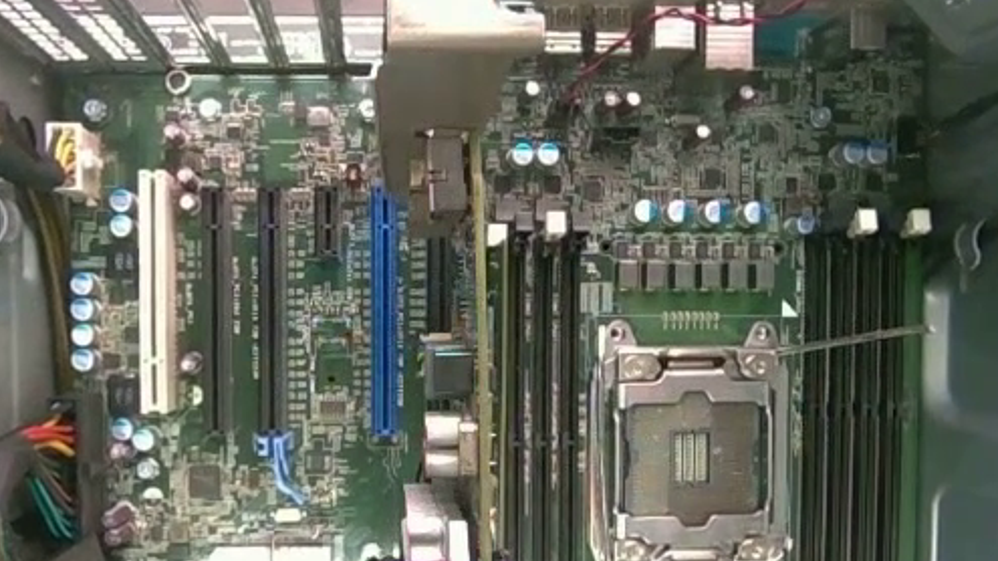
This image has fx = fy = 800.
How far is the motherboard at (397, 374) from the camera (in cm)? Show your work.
True size ≈ 31.5 cm
Edges: (77, 370), (916, 382)
Apparent size = √((916 − 77)² + (382 − 370)²) = 839 px
Depth = focal length × true size ÷ apparent size = 800 × 31.5 ÷ 839 = 30.0 cm
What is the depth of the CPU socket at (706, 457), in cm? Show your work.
True size ≈ 7.7 cm
Edges: (587, 457), (787, 457)
Apparent size = 787 − 587 = 200 px
Depth = focal length × true size ÷ apparent size = 800 × 7.7 ÷ 200 = 30.8 cm
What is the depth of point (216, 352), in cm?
29.3
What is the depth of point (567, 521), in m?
0.298
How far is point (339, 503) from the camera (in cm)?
29.7
